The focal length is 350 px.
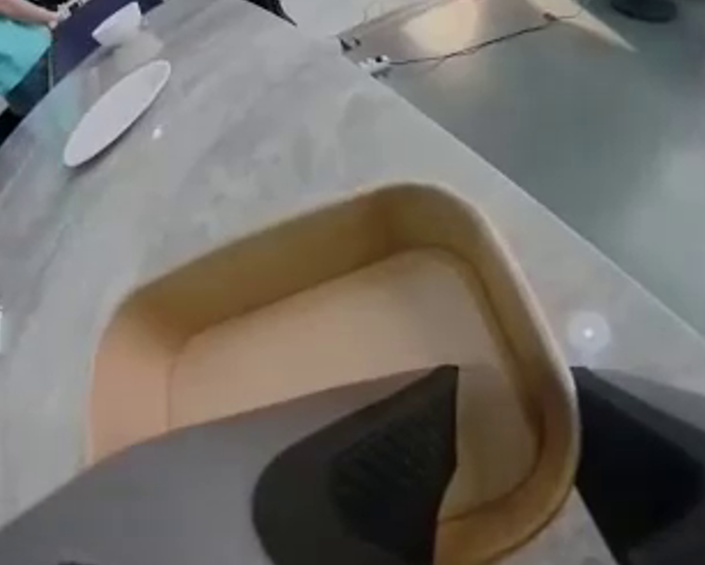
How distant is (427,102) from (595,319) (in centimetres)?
143.0

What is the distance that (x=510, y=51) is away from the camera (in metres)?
1.30

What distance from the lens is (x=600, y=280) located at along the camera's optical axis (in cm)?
12.3

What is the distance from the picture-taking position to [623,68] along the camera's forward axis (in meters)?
1.01

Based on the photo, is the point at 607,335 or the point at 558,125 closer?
the point at 607,335

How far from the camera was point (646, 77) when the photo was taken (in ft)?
3.10

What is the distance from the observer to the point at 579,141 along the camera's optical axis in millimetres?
984

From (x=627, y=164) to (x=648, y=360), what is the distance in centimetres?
118.3

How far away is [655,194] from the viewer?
80.1cm

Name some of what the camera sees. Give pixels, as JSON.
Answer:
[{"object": "white plate", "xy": [118, 109]}]

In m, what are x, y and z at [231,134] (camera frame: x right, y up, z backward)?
(-0.095, 0.103, -0.259)

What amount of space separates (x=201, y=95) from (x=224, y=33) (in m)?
0.14

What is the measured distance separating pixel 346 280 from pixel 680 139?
1.42 metres

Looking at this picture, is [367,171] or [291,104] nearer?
[367,171]

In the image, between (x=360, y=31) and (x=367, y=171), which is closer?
(x=367, y=171)

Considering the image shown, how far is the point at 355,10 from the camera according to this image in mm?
2531

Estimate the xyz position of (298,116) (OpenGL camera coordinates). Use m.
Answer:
(-0.044, 0.112, -0.238)

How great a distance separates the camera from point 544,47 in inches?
48.46
